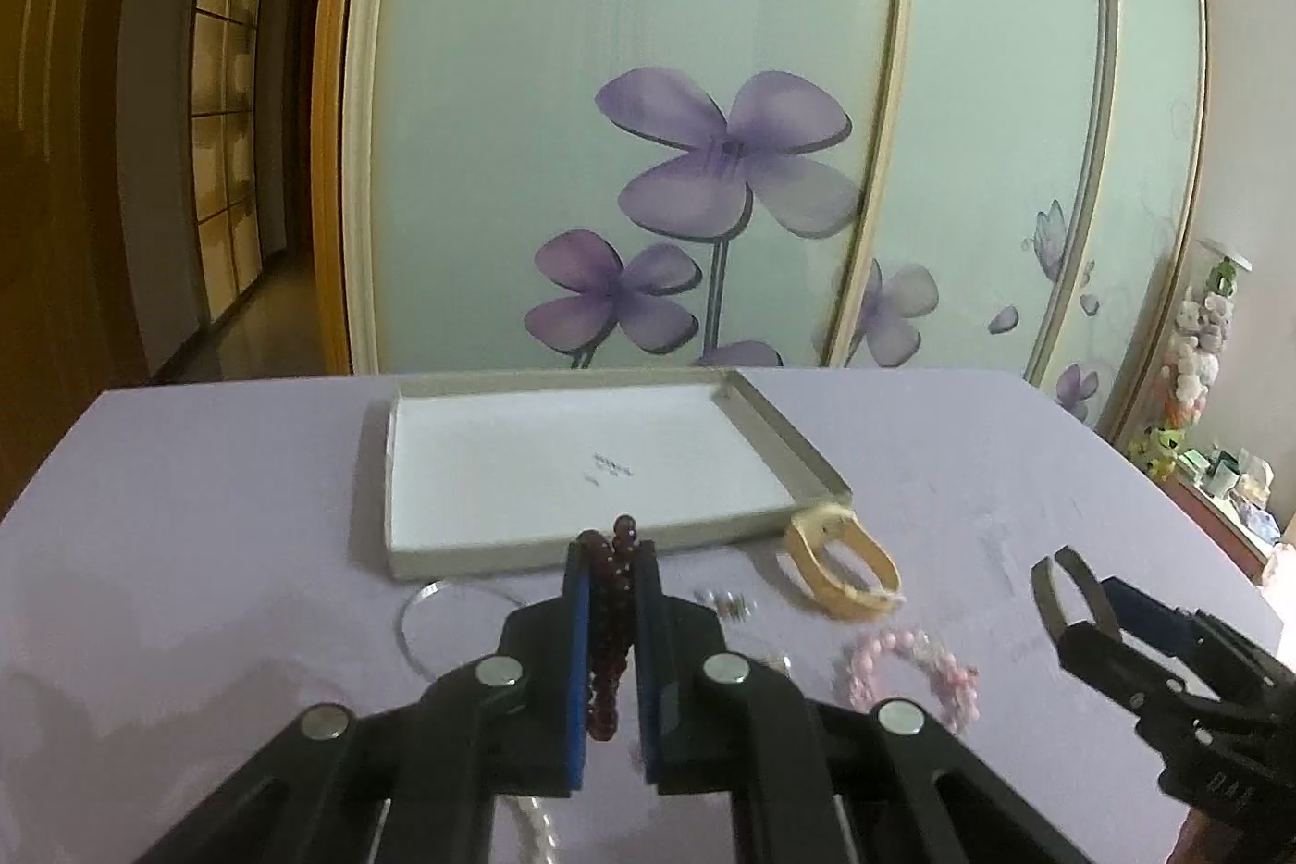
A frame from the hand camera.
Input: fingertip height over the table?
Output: 5.6 inches.
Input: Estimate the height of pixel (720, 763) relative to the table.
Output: 6.5 inches.
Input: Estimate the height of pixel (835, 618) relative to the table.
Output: 0.0 inches.
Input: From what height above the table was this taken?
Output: 9.4 inches.
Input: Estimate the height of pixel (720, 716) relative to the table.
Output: 6.5 inches.
